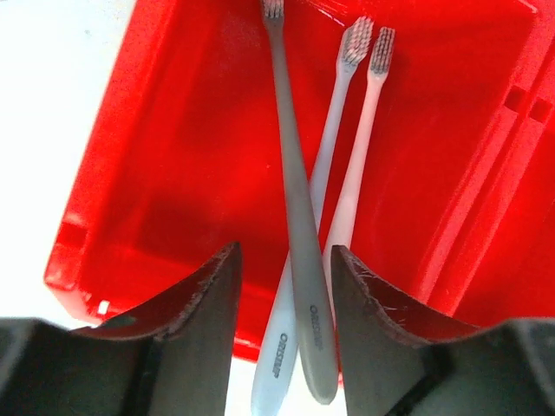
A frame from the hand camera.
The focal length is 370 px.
Question: Determine whether the spot at <549, 146> or the spot at <265, 100> is closer to the camera.
Answer: the spot at <265, 100>

Question: Tell me the distance from the camera to the spot at <97, 331>. Roughly is fine.
Answer: 0.07 metres

Question: Which of these is closer to the viewer: the spot at <195, 168> or the spot at <190, 387>?
Answer: the spot at <190, 387>

Question: Where along the depth axis is the spot at <495, 99>, counting from the camera? Roughly is fine.
Answer: 0.13 metres

